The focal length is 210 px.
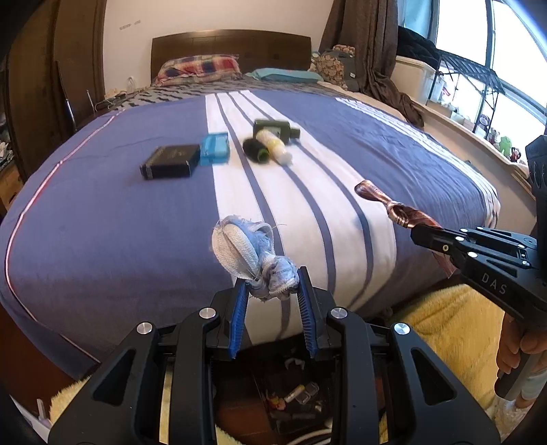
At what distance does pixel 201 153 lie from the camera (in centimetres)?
28.5

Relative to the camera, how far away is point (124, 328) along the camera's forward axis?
16.5cm

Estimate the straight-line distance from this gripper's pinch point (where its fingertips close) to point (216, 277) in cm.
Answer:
7.5

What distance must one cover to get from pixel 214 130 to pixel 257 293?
388 mm

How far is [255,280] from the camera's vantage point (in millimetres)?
102

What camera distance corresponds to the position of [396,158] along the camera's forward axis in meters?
0.353

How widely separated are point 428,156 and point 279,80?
1315mm

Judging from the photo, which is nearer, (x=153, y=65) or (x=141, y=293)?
(x=141, y=293)

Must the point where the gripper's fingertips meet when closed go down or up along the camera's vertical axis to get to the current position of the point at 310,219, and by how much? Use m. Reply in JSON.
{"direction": "up", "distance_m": 0.036}

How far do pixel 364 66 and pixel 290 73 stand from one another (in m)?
0.597

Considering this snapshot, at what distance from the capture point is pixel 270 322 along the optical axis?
226 millimetres

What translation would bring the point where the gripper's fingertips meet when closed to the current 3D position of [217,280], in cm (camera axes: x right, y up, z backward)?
(-5.1, -1.9, -5.2)

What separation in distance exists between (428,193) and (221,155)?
33.6 centimetres

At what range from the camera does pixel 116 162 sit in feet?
0.953

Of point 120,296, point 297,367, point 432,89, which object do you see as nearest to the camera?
point 120,296

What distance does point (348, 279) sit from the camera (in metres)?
0.220

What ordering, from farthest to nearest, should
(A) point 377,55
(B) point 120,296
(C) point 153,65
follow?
(C) point 153,65 > (A) point 377,55 > (B) point 120,296

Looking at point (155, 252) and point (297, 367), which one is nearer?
point (155, 252)

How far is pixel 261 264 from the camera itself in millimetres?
105

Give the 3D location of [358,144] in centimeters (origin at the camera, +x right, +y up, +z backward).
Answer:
(16.9, 15.3, -38.0)

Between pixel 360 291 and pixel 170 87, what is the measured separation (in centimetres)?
160.1

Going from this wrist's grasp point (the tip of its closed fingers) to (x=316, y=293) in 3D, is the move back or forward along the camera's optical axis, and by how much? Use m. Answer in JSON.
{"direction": "back", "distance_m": 0.038}

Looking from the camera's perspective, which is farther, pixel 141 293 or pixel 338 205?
pixel 338 205

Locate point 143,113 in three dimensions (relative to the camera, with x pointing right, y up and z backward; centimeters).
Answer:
(-45.1, 37.3, -55.9)

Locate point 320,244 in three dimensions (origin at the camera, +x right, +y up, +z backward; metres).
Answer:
(0.047, -0.023, -0.208)

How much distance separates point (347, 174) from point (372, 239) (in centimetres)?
10.6

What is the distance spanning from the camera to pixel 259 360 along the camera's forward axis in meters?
0.484
